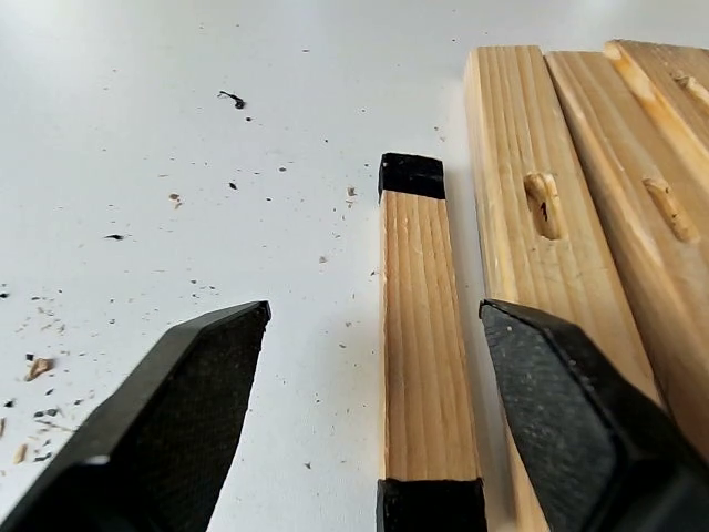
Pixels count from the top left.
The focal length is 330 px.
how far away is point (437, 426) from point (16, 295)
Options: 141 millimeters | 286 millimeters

141 millimeters

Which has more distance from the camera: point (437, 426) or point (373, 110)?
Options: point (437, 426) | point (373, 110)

point (373, 110)

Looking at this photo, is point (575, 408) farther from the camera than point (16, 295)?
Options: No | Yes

No

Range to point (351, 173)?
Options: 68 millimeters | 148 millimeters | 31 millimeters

148 millimeters

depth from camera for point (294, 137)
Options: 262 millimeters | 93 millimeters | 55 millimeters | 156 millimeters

156 millimeters

